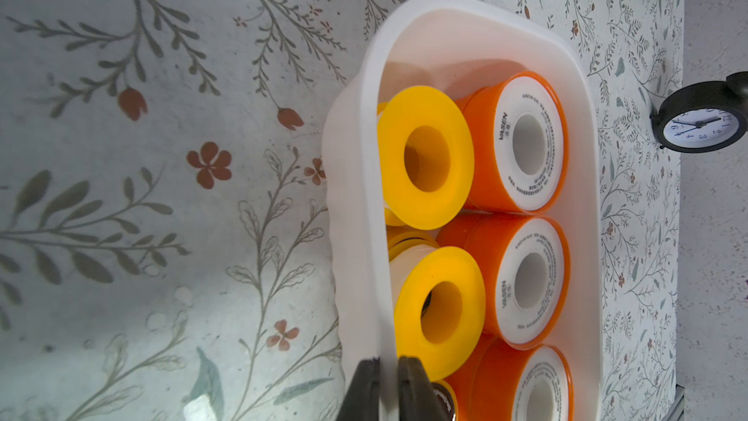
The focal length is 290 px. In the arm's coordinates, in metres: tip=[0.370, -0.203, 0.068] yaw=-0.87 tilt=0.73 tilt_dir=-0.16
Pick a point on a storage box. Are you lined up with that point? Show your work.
Storage box: pixel (451, 25)
Going straight down, the gripper lands at: (328, 314)
Gap right in the image ≈ 0.037 m
Gap up in the image ≈ 0.122 m
Image right, in the arm's axes = (cos(yaw), sin(yaw)) = (cos(-0.87), sin(-0.87)) = (0.645, -0.764)
Image up, in the arm's axes = (-sin(yaw), cos(yaw)) = (0.764, 0.645)
Move = gap right * image right + gap up * image up = 0.037 * (0.645, -0.764) + 0.122 * (0.764, 0.645) = (0.117, 0.050) m
Target = tip + move = (0.370, -0.203) + (0.117, 0.050) = (0.487, -0.153) m
Distance to move = sqrt(0.117^2 + 0.050^2) = 0.127 m
Lined up (within 0.02 m)? 0.127 >= 0.02, so no
